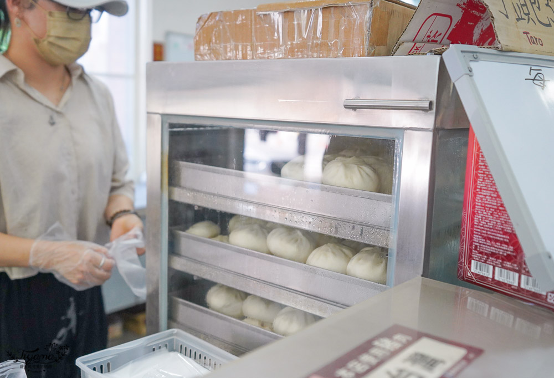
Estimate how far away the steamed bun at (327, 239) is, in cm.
96.6
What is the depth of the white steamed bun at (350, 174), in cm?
86.1
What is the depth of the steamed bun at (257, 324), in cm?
104.0
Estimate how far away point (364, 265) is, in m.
0.847
